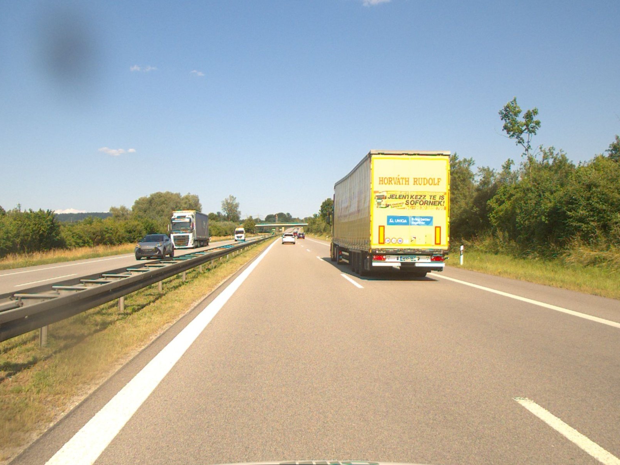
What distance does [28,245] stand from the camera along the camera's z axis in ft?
203

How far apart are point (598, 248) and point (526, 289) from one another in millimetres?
8086

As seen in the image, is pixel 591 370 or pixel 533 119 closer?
pixel 591 370

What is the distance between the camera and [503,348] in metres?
8.56

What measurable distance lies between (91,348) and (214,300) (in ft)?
20.1

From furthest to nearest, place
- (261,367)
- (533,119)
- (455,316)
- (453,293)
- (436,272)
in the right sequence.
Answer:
1. (533,119)
2. (436,272)
3. (453,293)
4. (455,316)
5. (261,367)

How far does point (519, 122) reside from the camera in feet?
115

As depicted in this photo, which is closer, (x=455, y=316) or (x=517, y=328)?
(x=517, y=328)

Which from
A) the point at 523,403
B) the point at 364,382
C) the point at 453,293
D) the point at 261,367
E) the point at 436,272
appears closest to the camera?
the point at 523,403

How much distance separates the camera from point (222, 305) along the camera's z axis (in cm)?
1324

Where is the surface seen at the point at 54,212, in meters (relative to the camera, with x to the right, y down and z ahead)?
(-26.91, -2.02, 65.27)

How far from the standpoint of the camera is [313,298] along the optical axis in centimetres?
1465

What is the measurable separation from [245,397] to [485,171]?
122 ft

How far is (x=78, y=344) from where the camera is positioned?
845 centimetres

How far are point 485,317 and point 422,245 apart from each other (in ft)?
23.9

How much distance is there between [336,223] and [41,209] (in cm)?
4317

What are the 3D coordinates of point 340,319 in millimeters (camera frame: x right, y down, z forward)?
(544, 1483, 11261)

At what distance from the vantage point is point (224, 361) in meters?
7.44

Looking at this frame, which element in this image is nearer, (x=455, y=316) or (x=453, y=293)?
(x=455, y=316)

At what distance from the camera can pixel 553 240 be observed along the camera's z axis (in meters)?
29.0

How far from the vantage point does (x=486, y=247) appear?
123ft

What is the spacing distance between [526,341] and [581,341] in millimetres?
839

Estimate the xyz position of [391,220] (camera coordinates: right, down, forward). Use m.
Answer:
(2.51, -0.36, 19.44)
